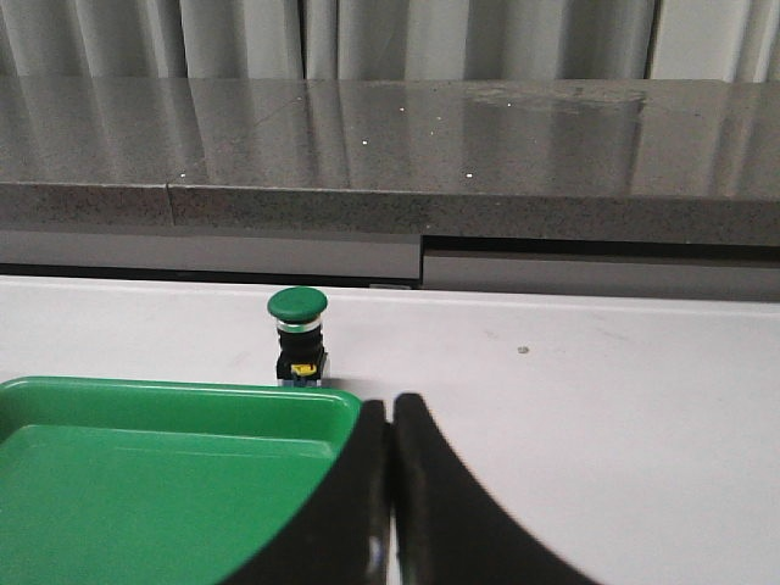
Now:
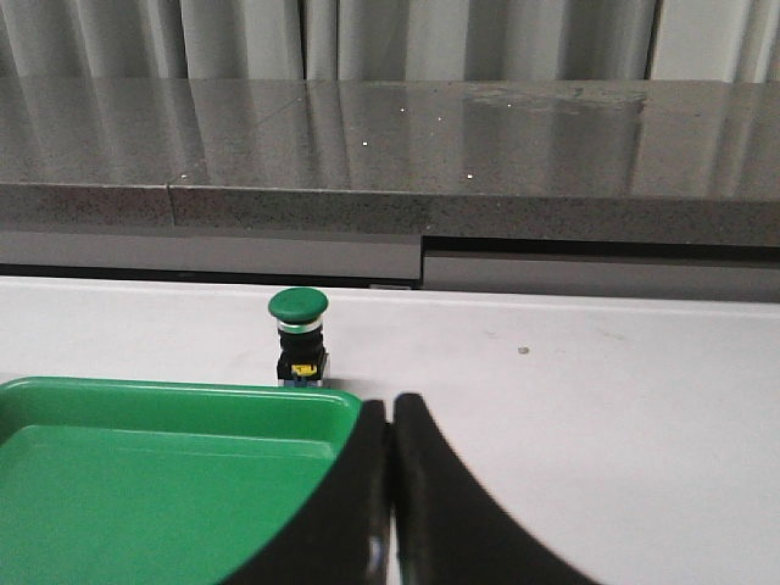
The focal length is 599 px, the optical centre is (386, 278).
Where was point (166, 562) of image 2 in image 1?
[165, 562]
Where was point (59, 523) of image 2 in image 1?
[57, 523]
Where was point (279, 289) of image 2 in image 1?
[279, 288]
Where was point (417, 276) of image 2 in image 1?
[417, 275]
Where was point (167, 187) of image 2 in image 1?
[166, 186]
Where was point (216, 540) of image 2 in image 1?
[215, 540]
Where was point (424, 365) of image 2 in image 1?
[424, 364]
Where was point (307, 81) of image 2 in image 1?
[307, 80]
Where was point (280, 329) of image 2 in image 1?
[280, 329]
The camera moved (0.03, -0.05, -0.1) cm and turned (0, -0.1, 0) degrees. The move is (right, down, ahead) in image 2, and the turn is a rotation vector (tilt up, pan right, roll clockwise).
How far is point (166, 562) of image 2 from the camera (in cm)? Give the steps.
Match in image 1: (165, 562)
Lens distortion: small
With the camera's turn undone = (165, 562) rotated by (0, 0.1, 0) degrees = (166, 562)
Disparity in x = 166 − 166 = 0 px, too small to triangulate
Estimated depth ≈ 30.1 cm
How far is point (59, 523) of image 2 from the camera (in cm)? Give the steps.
Match in image 1: (57, 523)
Lens distortion: small
With the camera's turn undone = (57, 523) rotated by (0, 0.1, 0) degrees = (58, 523)
Disparity in x = 58 − 59 = -1 px, too small to triangulate
Estimated depth ≈ 32.4 cm
